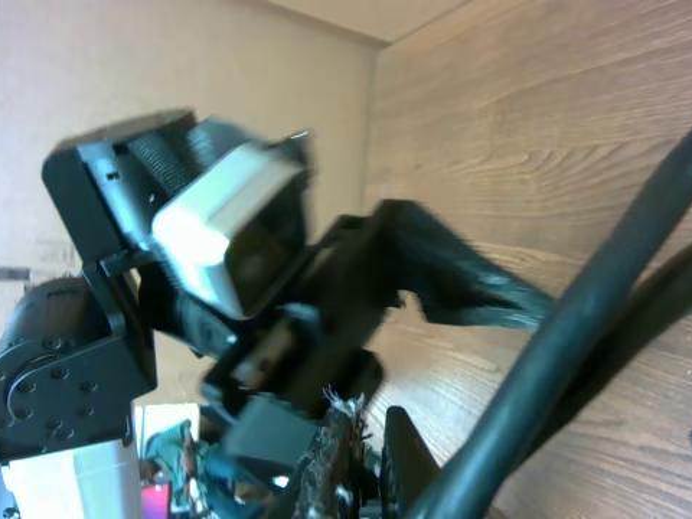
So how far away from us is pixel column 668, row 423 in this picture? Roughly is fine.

Its depth is about 41 centimeters.

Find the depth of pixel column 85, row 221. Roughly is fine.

Its depth is about 22 centimeters.

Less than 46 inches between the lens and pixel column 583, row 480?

yes

